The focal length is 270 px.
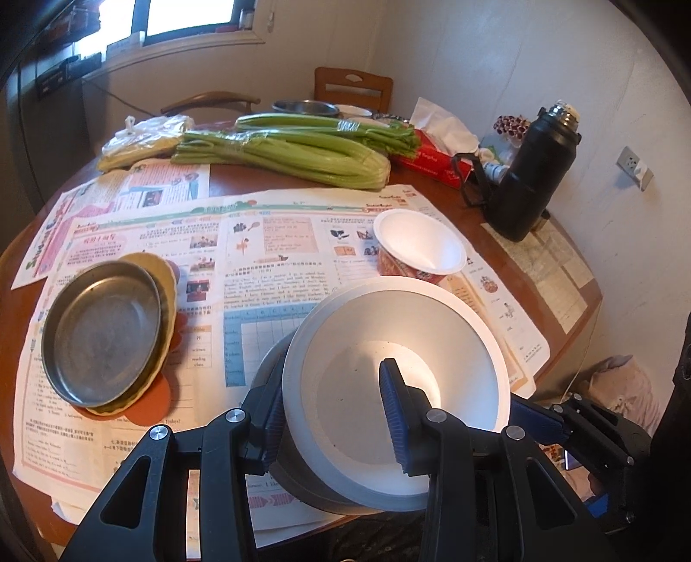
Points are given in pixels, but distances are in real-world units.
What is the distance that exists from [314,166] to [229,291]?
0.801ft

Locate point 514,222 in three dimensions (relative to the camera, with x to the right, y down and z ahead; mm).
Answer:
(323, -137, 409)

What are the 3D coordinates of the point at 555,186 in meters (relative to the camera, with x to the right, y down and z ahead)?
(0.380, -0.195, 0.329)

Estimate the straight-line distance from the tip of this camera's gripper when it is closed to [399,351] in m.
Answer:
0.038

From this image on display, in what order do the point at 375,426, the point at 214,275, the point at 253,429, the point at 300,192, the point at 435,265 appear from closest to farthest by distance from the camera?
the point at 253,429 < the point at 375,426 < the point at 214,275 < the point at 435,265 < the point at 300,192

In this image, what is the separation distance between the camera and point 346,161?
1.243 ft

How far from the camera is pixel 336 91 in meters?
1.005

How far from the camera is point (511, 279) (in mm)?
360

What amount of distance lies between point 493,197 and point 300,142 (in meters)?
0.371

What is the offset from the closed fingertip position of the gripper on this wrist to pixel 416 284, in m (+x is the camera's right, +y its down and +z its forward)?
(0.038, -0.041, 0.000)

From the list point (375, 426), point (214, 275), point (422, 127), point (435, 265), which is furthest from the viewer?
point (422, 127)

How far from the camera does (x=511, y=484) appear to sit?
0.149 ft

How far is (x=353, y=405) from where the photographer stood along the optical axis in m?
0.132

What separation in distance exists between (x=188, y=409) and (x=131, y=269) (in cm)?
13.6

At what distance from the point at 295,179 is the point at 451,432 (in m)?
0.417

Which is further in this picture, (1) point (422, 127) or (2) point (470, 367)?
(1) point (422, 127)

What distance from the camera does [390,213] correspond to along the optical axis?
29.2cm

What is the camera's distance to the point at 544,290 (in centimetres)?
36.9

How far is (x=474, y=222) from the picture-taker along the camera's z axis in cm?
44.0

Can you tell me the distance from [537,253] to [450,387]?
0.481 m

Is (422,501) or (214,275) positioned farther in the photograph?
(214,275)

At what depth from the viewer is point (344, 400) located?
132mm

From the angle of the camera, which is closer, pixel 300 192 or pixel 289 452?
pixel 289 452

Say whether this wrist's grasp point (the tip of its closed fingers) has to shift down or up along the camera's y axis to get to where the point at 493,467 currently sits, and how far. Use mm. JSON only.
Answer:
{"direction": "down", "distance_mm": 20}

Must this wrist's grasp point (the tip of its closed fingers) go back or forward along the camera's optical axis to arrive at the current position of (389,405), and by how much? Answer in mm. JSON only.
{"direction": "back", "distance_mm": 35}

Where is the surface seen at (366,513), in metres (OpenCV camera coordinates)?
(0.016, 0.133, 0.123)

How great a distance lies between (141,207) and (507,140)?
35.61 inches
